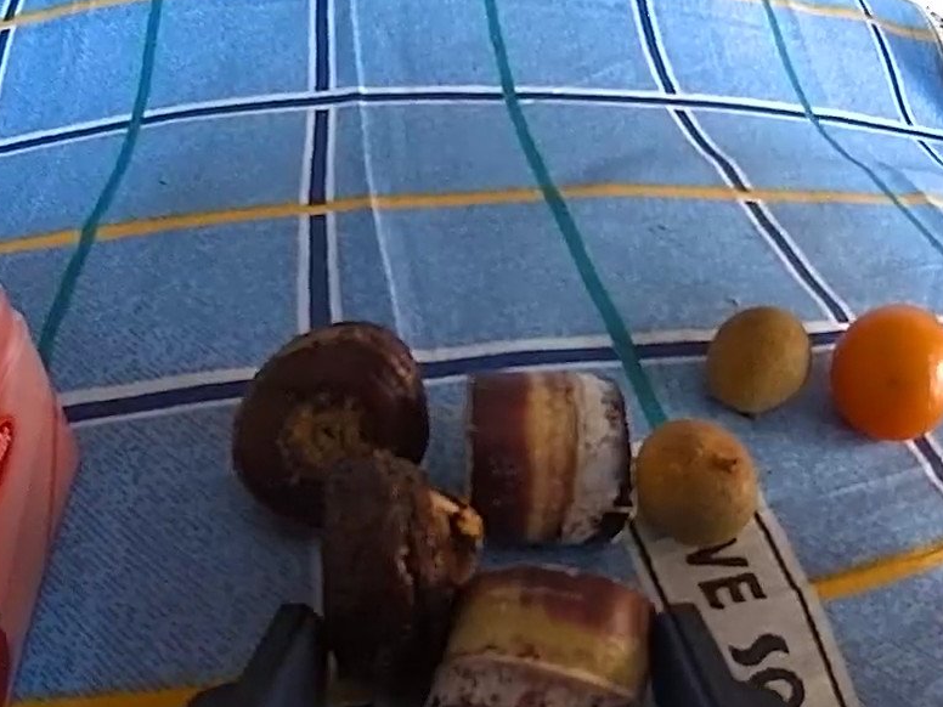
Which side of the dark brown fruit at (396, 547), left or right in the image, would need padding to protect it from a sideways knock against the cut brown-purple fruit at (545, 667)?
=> Right.
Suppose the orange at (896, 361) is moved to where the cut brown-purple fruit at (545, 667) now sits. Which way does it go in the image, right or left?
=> Left.
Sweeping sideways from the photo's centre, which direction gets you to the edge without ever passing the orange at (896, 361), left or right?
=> Left.
